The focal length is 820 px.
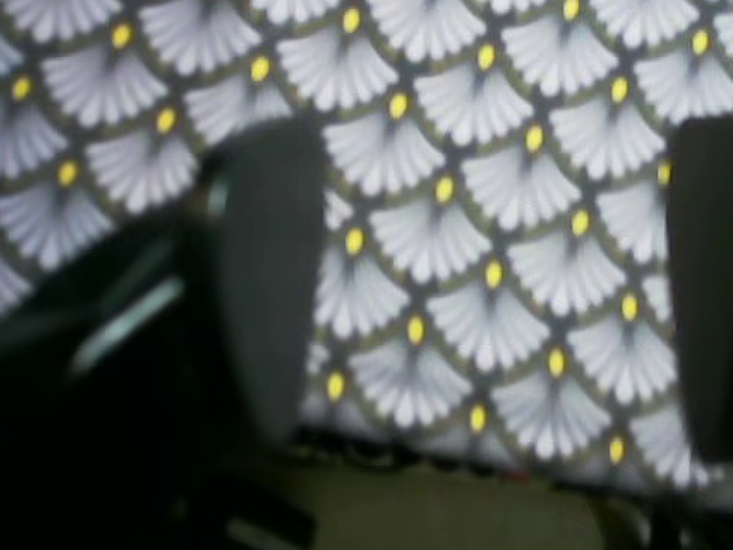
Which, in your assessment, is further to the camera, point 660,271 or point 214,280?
point 660,271

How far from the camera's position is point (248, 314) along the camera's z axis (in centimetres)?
9.4

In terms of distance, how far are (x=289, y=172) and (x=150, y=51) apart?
0.481 feet

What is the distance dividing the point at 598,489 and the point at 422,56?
13.0 cm

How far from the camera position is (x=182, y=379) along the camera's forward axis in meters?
0.09

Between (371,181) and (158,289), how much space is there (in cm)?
14.7

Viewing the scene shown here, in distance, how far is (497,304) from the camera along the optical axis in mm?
224

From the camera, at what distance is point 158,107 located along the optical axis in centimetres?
23.1

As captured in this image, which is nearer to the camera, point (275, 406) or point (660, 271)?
point (275, 406)

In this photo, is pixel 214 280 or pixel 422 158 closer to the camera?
pixel 214 280

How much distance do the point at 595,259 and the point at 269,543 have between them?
85.0 centimetres

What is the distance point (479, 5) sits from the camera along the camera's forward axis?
22.4cm

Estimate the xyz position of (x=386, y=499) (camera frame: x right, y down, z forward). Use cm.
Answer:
(2.9, 26.8, 100.8)

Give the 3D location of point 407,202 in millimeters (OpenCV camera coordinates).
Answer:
(12, -20, 226)

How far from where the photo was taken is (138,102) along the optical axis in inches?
9.13

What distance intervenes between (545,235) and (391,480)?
2.707 feet

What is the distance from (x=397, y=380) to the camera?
22.6cm

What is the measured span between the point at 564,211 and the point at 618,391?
2.07 inches

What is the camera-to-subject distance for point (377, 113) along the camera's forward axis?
0.23 m

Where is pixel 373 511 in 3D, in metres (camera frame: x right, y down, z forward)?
(0.013, 0.282, 1.009)

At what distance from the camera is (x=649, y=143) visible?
0.723ft
